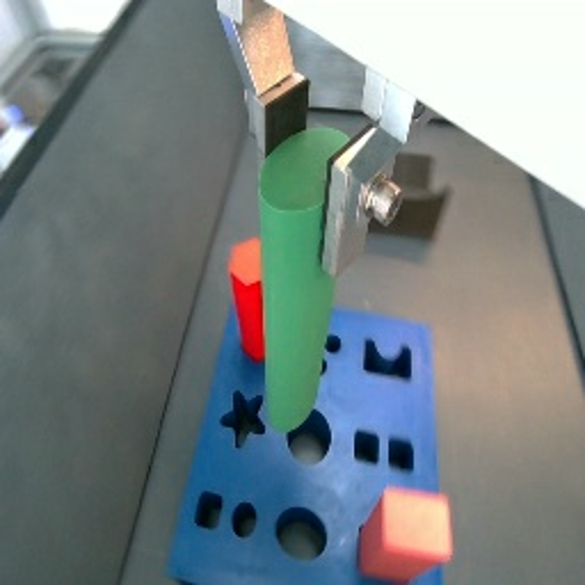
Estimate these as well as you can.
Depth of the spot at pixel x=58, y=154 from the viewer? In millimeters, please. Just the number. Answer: 389
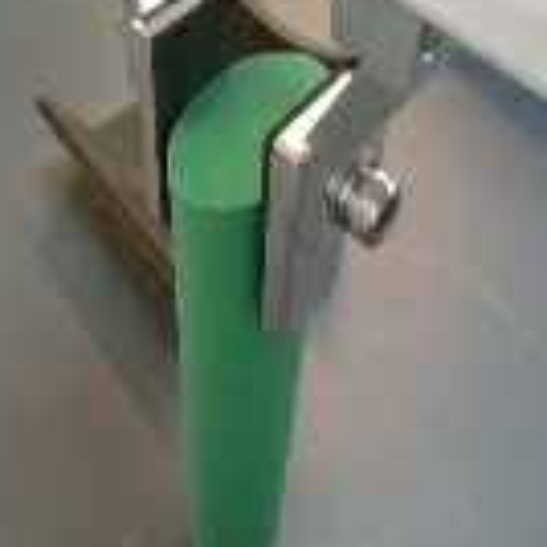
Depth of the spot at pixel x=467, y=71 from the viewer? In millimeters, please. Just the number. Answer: 404
